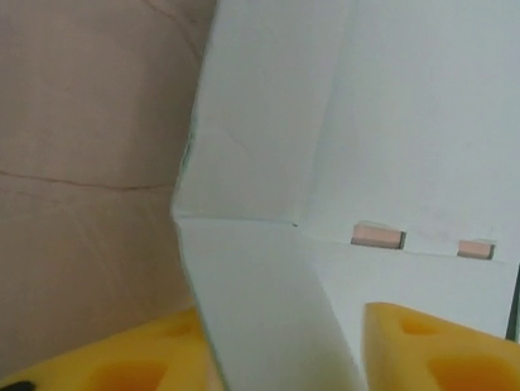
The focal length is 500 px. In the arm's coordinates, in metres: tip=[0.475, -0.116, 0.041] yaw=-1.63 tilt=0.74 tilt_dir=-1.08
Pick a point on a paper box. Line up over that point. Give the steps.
Paper box: pixel (451, 51)
Going straight down, the gripper lands at: (296, 328)
Gap right in the image ≈ 0.061 m
Gap up in the image ≈ 0.055 m
Image right, in the arm's axes = (cos(yaw), sin(yaw)) = (cos(-1.63), sin(-1.63)) = (-0.059, -0.998)
Image up, in the arm's axes = (-sin(yaw), cos(yaw)) = (0.998, -0.059)
Move = gap right * image right + gap up * image up = 0.061 * (-0.059, -0.998) + 0.055 * (0.998, -0.059) = (0.051, -0.064) m
Goal = tip + move = (0.475, -0.116) + (0.051, -0.064) = (0.526, -0.180) m
Distance to move = sqrt(0.051^2 + (-0.064)^2) = 0.082 m
Lined up before moving (within 0.02 m)? 0.082 >= 0.02, so no
